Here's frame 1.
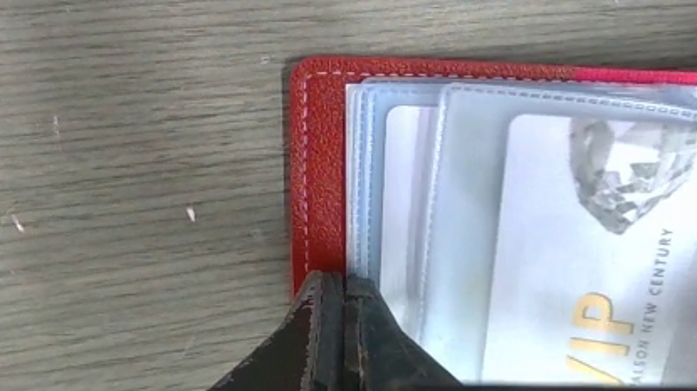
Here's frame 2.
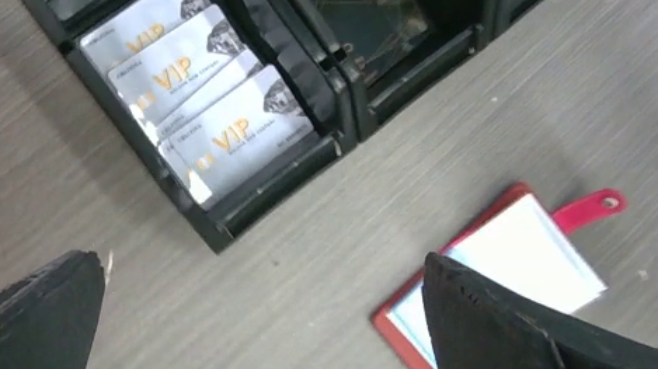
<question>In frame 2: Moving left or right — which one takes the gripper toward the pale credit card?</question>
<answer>left</answer>
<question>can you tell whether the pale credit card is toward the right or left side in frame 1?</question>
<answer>right</answer>
